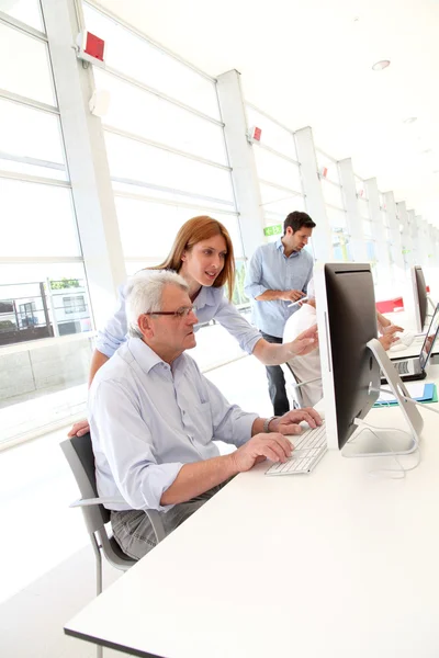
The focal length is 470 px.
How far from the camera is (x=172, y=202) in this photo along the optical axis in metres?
6.32

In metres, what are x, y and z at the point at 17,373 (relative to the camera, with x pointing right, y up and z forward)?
(-2.07, -0.45, 4.78)

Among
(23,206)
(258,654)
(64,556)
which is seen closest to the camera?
(258,654)

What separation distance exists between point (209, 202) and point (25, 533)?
18.2 feet

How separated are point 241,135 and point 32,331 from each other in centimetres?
475

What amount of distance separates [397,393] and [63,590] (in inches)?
64.6

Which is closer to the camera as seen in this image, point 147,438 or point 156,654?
point 156,654

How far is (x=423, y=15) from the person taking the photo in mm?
6367

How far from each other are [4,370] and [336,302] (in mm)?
4371

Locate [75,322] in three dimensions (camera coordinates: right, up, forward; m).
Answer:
(-1.55, 0.06, 5.04)

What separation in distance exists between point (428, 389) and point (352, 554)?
999 millimetres

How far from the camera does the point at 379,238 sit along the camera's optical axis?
51.8ft

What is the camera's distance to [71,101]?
15.5 feet

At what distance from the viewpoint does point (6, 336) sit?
4.42 meters

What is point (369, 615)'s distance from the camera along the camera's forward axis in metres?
0.62

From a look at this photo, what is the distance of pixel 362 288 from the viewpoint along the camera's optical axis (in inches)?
49.4

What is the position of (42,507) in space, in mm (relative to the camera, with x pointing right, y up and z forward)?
(-1079, -1086, 2854)

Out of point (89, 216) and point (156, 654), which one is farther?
point (89, 216)

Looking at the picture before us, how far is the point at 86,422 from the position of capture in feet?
4.68

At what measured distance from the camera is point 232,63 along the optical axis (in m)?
6.79

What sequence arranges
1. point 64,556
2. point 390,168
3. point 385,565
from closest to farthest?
point 385,565 < point 64,556 < point 390,168

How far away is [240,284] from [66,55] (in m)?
4.35

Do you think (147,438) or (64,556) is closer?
(147,438)
